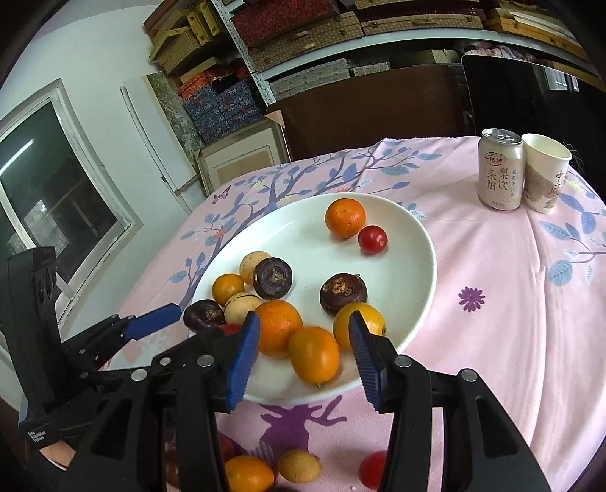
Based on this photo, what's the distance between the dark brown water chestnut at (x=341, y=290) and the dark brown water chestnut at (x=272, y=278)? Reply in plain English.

They're about 7.0 centimetres apart.

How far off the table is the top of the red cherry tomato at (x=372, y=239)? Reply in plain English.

It reaches 3.0 centimetres.

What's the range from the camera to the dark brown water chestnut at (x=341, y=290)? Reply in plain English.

18.9 centimetres from the camera.

